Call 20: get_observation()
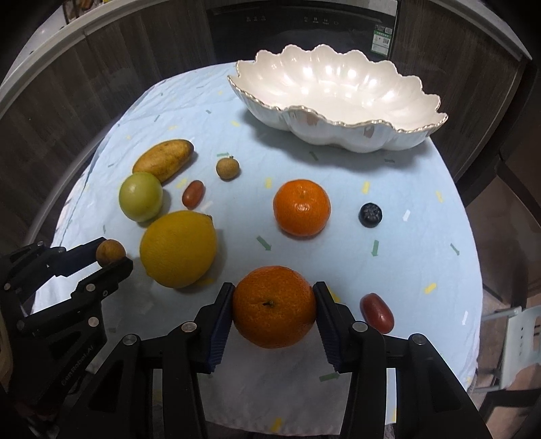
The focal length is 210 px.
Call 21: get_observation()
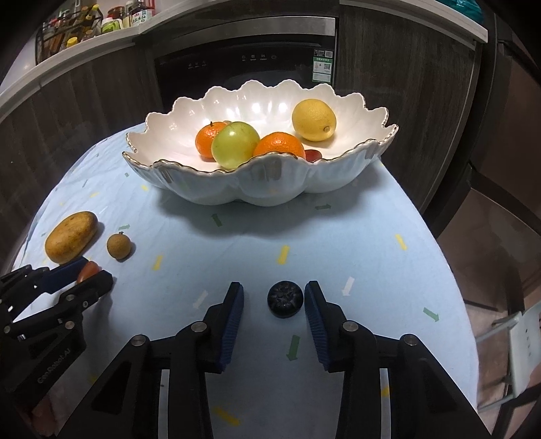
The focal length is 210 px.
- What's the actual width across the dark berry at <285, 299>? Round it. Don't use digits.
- two centimetres
